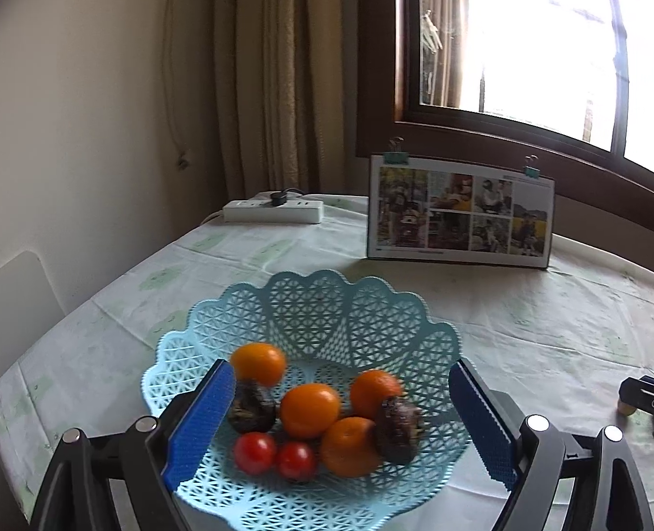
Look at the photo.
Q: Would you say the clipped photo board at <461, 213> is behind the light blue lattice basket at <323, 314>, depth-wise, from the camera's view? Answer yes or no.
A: yes
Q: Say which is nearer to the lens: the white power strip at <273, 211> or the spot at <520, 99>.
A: the white power strip at <273, 211>
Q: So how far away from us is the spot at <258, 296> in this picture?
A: ~0.259 meters
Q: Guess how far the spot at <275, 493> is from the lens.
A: ~0.135 meters
